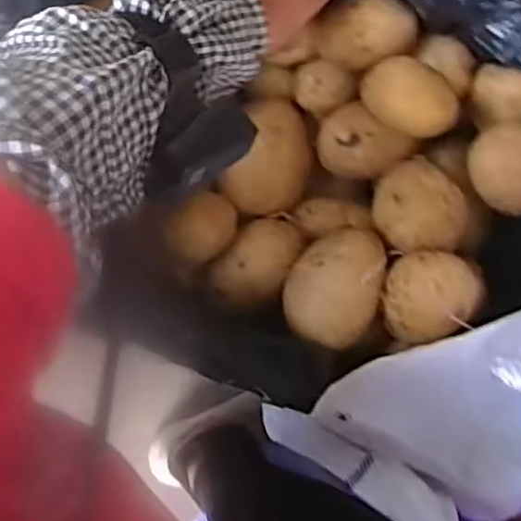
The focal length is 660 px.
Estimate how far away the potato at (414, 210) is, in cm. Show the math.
Edges: (371, 208), (470, 208)
Actual size ~ 8.4 cm
Apparent size = 470 - 371 = 99 px
Distance from the camera = focal length * actual size / apparent size = 660 * 8.4 / 99 = 56.0 cm
